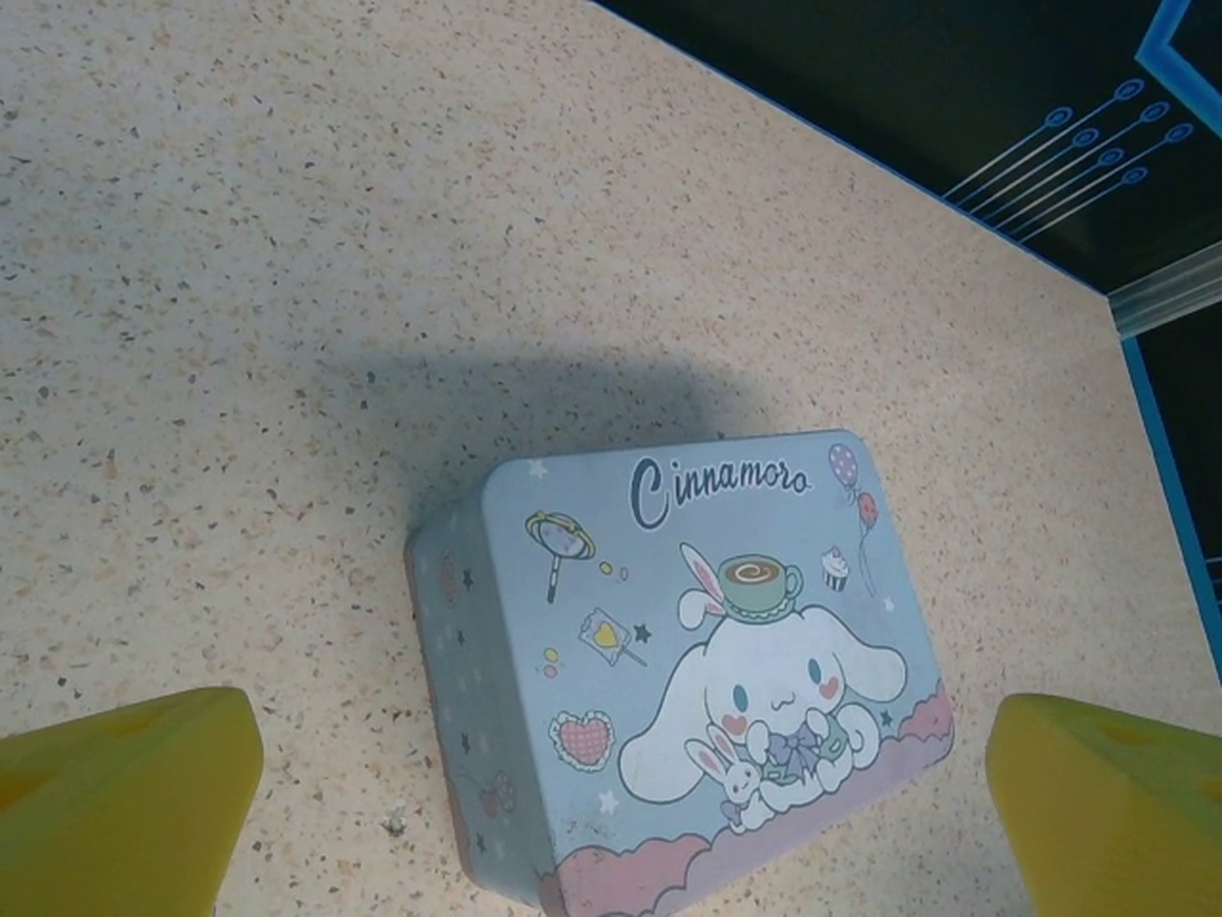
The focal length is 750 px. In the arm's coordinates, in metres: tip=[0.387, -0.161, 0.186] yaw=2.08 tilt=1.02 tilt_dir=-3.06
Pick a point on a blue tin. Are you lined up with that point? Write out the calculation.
Blue tin: at (688, 669)
Where the gripper would land if lowered straight down: (306, 759)
Gap right in the image ~ 0.089 m
Gap up in the image ~ 0.026 m
Image right, in the arm's axes = (cos(yaw), sin(yaw)) = (cos(2.08), sin(2.08)) = (-0.487, 0.873)
Image up, in the arm's axes = (-sin(yaw), cos(yaw)) = (-0.873, -0.487)
Move = gap right * image right + gap up * image up = 0.089 * (-0.487, 0.873) + 0.026 * (-0.873, -0.487) = (-0.066, 0.065) m
New position = tip + move = (0.387, -0.161) + (-0.066, 0.065) = (0.321, -0.096) m
Length of the move = sqrt((-0.066)**2 + 0.065**2) = 0.093 m
Lined up (within 0.02 m)? 0.093 >= 0.02, so no
